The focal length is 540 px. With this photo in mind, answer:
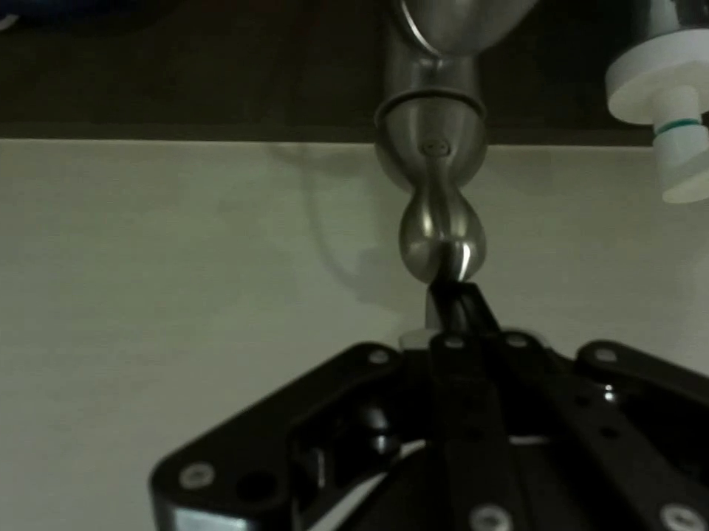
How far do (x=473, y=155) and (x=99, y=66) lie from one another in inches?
10.48

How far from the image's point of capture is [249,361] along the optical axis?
363 mm

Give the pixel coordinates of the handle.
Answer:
(441,228)

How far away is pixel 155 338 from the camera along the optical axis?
366 millimetres

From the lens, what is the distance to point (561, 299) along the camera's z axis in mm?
350

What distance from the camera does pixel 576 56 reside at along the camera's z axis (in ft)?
1.062

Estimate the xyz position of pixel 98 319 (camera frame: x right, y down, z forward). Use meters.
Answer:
(-0.173, 0.037, 0.368)

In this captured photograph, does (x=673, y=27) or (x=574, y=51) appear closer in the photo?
(x=673, y=27)

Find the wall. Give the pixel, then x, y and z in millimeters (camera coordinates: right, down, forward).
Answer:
(105, 295), at (-169, 20, 368)

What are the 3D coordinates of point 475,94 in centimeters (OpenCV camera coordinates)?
(5.1, -7.3, 23.0)

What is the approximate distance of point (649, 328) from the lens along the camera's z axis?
0.348 m

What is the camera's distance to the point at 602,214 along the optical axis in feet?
1.145

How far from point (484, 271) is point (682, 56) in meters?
0.160

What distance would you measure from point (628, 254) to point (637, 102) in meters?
0.114

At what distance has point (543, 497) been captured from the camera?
0.083 m

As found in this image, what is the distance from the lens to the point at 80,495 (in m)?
0.366

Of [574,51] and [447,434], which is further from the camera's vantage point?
[574,51]

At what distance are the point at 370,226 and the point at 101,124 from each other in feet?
0.619

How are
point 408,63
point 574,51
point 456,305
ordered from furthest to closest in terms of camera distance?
point 574,51 > point 408,63 > point 456,305
